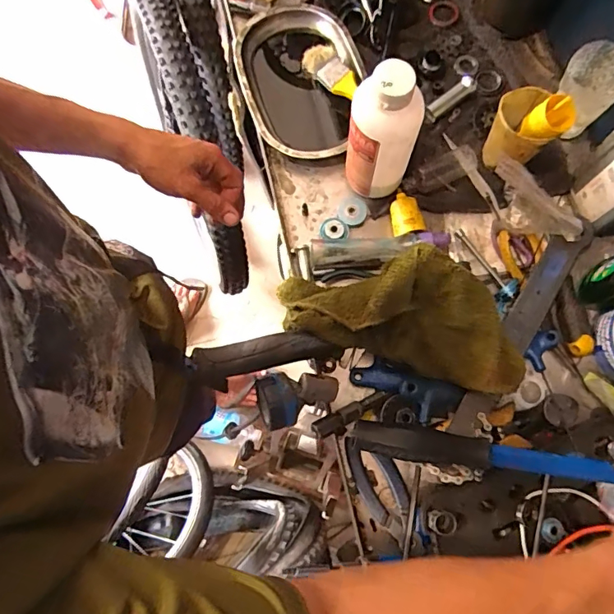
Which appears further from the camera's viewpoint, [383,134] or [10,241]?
[383,134]

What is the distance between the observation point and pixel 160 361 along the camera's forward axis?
563 millimetres

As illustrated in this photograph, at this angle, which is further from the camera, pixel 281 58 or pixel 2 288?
pixel 281 58

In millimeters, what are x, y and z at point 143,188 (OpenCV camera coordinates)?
(-455, -331, 1386)

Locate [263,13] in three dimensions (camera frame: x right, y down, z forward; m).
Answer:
(-0.056, -0.393, 0.656)

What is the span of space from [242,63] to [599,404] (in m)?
0.612

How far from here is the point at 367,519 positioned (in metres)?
0.521

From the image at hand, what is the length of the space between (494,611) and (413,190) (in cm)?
45.4

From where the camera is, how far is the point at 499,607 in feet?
1.050

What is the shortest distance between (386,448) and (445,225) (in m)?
0.299

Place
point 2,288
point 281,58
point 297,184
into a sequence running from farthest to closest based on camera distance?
1. point 281,58
2. point 297,184
3. point 2,288

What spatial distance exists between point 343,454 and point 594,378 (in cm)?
30.9

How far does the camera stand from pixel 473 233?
1.956 ft

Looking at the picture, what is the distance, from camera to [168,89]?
862 millimetres

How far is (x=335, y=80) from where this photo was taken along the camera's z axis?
618 millimetres

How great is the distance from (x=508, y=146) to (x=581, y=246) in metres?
0.154

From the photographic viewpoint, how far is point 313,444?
114.2 cm

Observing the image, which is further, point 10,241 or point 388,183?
point 388,183

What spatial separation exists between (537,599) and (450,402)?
0.758 ft

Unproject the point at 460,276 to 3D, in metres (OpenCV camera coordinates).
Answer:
(0.161, -0.031, 0.485)

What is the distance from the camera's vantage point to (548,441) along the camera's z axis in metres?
0.515

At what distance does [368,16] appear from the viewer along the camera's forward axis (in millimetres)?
631

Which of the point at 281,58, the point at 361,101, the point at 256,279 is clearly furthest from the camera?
the point at 256,279
